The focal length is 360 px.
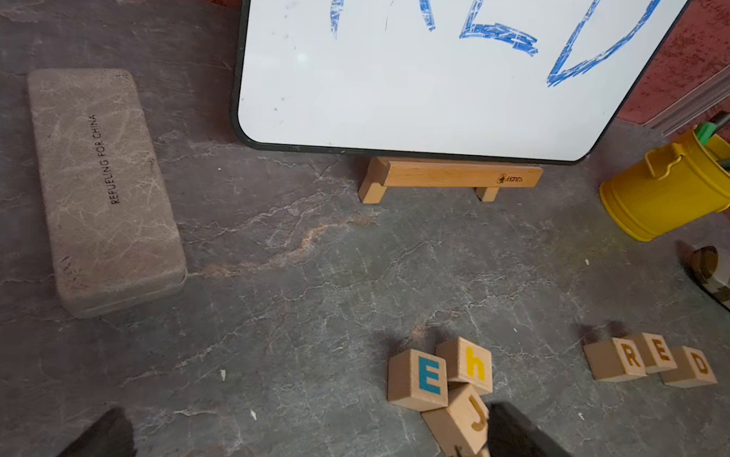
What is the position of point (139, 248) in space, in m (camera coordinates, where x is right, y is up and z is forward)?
(-0.130, -0.011, 0.191)

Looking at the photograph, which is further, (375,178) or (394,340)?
(375,178)

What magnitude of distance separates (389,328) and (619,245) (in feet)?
1.263

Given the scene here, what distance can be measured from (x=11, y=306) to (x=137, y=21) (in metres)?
0.266

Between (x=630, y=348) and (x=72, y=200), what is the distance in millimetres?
461

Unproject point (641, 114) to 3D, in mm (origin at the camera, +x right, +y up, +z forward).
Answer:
(540, 215, 814)

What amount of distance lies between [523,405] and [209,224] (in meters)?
0.286

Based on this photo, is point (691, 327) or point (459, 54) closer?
point (459, 54)

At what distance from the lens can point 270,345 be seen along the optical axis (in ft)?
0.781

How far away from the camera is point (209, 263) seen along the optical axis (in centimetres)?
24.2

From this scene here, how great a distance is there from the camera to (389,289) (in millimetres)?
309

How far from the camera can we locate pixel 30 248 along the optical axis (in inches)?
7.48

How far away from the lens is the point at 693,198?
1.608ft

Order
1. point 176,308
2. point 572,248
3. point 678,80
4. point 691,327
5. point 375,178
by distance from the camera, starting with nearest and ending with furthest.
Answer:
point 176,308 < point 375,178 < point 572,248 < point 691,327 < point 678,80

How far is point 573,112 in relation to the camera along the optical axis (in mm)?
402

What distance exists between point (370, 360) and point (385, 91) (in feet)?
0.611

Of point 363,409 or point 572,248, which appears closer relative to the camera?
point 363,409

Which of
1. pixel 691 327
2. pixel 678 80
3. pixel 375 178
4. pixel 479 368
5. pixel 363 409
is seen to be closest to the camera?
pixel 363 409

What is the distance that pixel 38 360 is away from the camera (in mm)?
171

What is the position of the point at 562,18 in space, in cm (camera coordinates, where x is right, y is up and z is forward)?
(15.7, 16.1, 32.1)

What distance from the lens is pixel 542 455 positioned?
0.082 metres

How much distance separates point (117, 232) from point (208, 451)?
0.126 m

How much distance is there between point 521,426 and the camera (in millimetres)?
90
